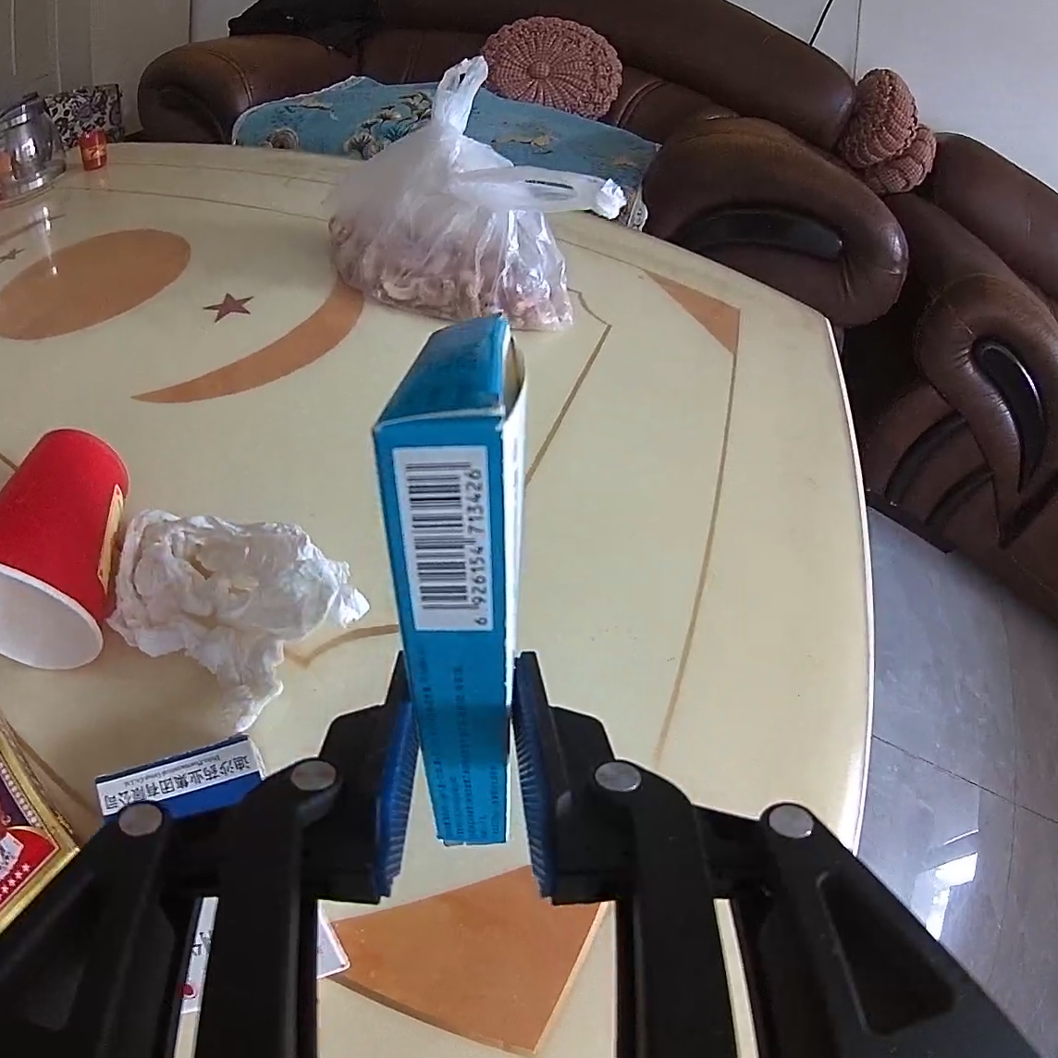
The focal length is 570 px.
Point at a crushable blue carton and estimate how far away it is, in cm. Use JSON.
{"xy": [449, 435], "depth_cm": 6.9}
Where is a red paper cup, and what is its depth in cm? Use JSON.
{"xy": [33, 568], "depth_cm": 15.1}
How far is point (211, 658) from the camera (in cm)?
19.1
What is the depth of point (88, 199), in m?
0.511
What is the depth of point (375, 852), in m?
0.064
